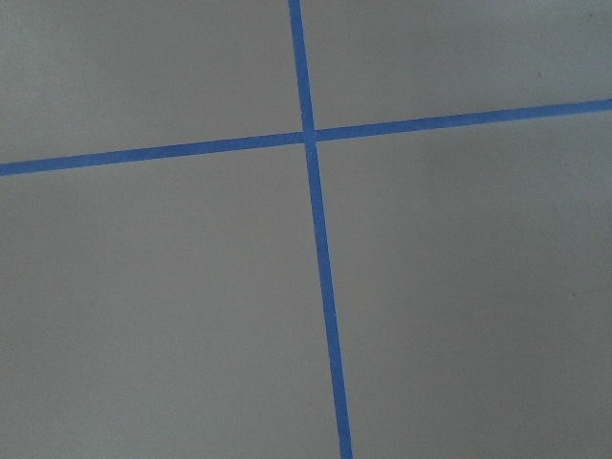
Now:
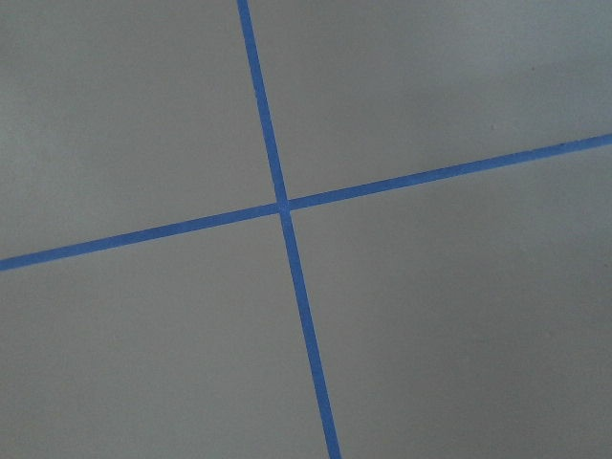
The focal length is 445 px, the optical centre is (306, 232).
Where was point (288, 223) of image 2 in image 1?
[313, 154]
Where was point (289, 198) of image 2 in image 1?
[316, 128]
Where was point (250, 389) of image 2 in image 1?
[258, 322]
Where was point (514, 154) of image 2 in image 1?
[559, 105]
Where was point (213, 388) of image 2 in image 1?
[220, 318]
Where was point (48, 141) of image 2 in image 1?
[61, 40]
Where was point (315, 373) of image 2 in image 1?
[326, 312]
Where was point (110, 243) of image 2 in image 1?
[122, 157]
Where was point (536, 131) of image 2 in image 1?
[585, 83]
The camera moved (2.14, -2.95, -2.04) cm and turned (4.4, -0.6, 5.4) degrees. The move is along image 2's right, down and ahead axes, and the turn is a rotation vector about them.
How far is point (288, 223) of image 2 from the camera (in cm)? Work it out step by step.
In image 1: (313, 154)
Lens distortion: small
Corrected for the turn = (313, 154) rotated by (-4.4, 0.6, -5.4) degrees = (312, 188)
Disparity in y = 188 - 223 = -35 px
Pixels from centre = 188 - 232 = -44 px
Depth = (focal length × move down - pixels from centre × move ahead) / disparity = (445 × (-2.95) - (-44) × (-2.04)) / (-35) = (-1312.75 - 89.76) / (-35) = -1402.51 / (-35) = 40.1 cm
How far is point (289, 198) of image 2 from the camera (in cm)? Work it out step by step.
In image 1: (316, 128)
Lens distortion: small
Corrected for the turn = (316, 128) rotated by (-4.4, 0.6, -5.4) degrees = (312, 163)
Disparity in y = 163 - 198 = -35 px
Pixels from centre = 163 - 232 = -69 px
Depth = (focal length × move down - pixels from centre × move ahead) / disparity = (445 × (-2.95) - (-69) × (-2.04)) / (-35) = (-1312.75 - 140.76) / (-35) = -1453.51 / (-35) = 41.5 cm
